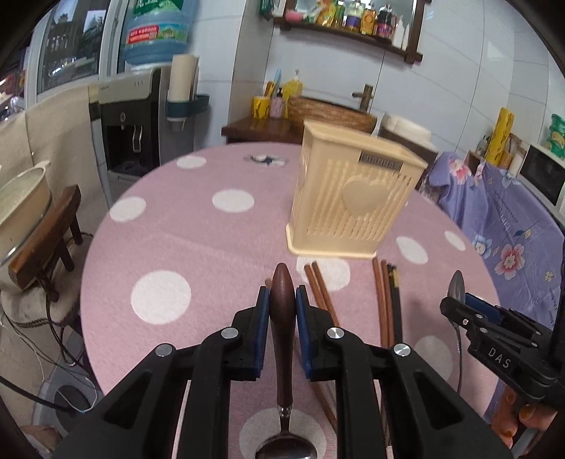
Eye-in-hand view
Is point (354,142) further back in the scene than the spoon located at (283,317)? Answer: Yes.
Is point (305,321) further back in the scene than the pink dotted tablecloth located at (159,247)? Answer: No.
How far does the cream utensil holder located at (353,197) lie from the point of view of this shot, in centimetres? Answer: I'd estimate 22 centimetres.
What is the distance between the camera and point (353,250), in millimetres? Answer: Looks like 285 millimetres.
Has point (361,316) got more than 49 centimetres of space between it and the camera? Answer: No.
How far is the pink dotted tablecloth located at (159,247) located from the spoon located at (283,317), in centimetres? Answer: Looks like 21 centimetres.
